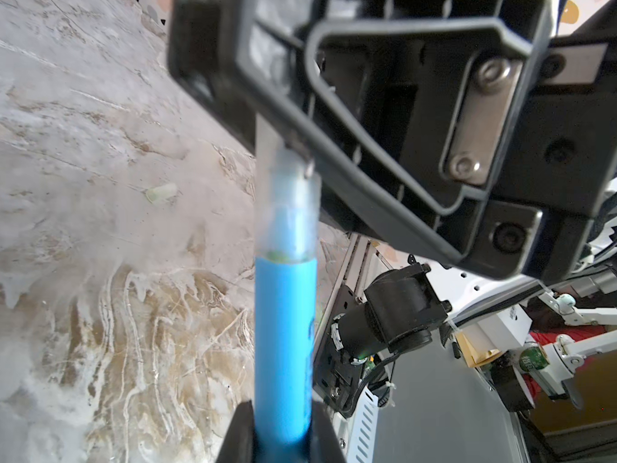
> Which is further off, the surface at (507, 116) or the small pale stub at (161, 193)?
the small pale stub at (161, 193)
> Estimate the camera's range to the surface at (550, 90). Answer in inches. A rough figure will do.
4 inches
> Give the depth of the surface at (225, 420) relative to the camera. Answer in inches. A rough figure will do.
11 inches
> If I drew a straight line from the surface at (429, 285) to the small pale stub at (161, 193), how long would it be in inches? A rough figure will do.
13 inches
